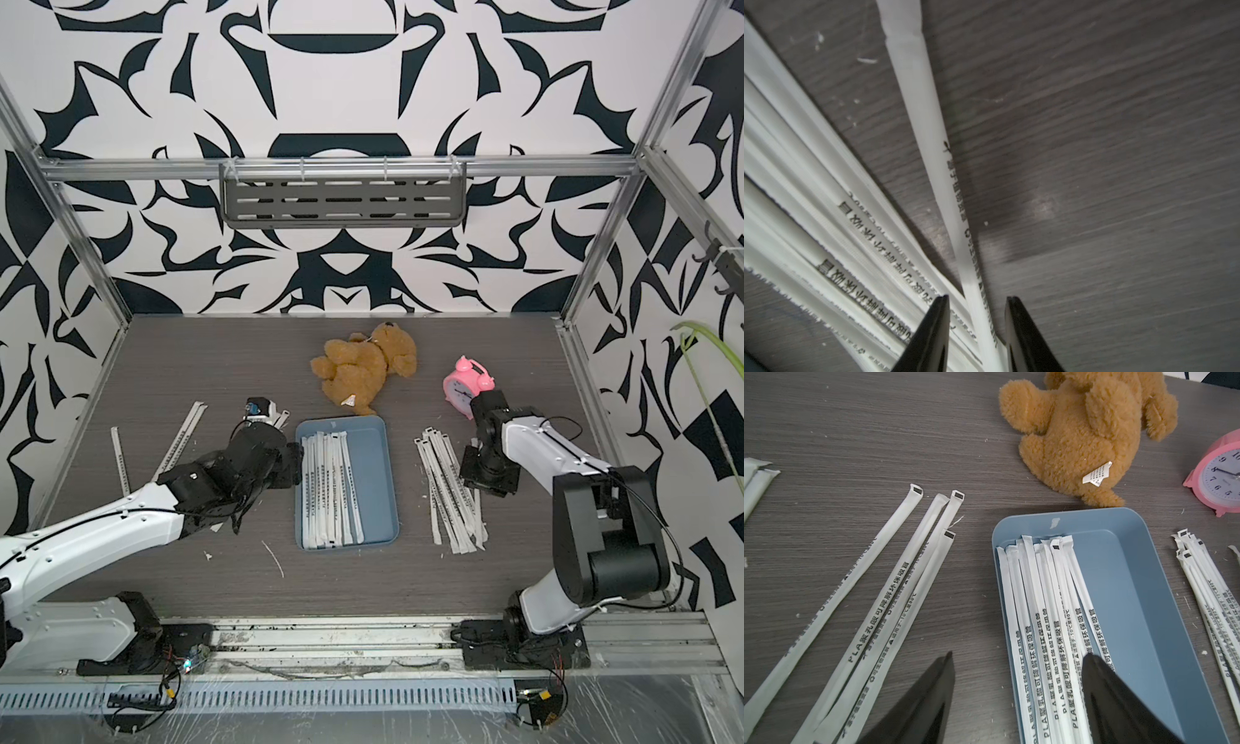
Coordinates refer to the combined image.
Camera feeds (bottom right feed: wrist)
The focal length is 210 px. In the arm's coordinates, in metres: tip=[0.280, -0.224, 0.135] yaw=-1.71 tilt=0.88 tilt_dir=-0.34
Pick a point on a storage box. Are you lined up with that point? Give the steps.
Storage box: pixel (1129, 597)
Spot straight below the gripper: (985, 655)
Gap right in the image ≈ 0.169 m
Gap up in the image ≈ 0.057 m
Image right, in the arm's axes = (cos(yaw), sin(yaw)) = (cos(-1.71), sin(-1.71)) = (-0.139, -0.990)
Image up, in the arm's axes = (-sin(yaw), cos(yaw)) = (0.990, -0.139)
Move = gap right × image right + gap up × image up = 0.169 × (-0.139, -0.990) + 0.057 × (0.990, -0.139) = (0.033, -0.175) m
Target = tip + move = (0.280, -0.224) + (0.033, -0.175) = (0.313, -0.399) m
Length of the move = √(0.033² + (-0.175)²) = 0.178 m
Lined up (within 0.02 m)? 0.178 ≥ 0.02, so no
